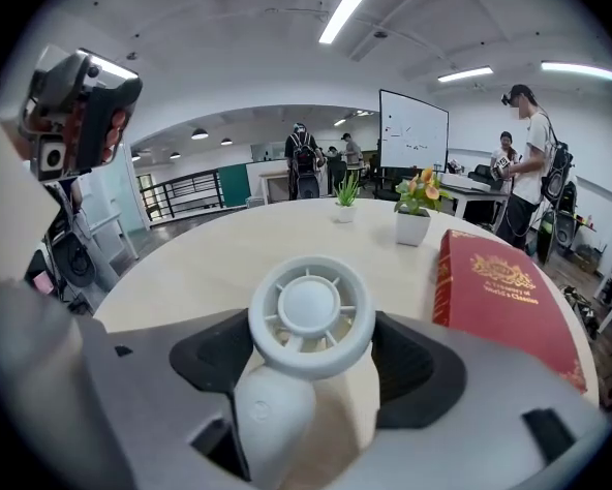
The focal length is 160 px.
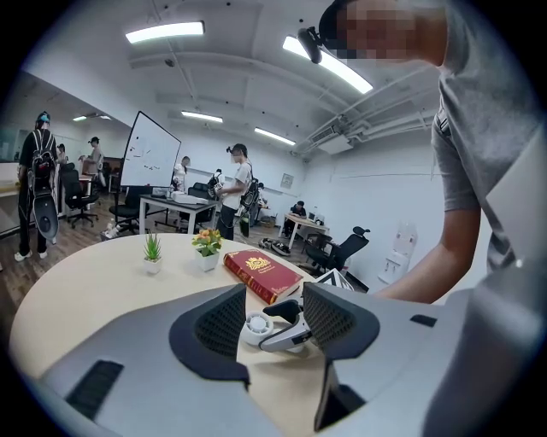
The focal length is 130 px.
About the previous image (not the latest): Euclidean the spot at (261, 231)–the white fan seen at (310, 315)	37.8 centimeters
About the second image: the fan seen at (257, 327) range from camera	22.5 centimeters
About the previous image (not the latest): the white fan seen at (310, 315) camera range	7.4 centimeters
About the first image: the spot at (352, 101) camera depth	262.2 centimeters
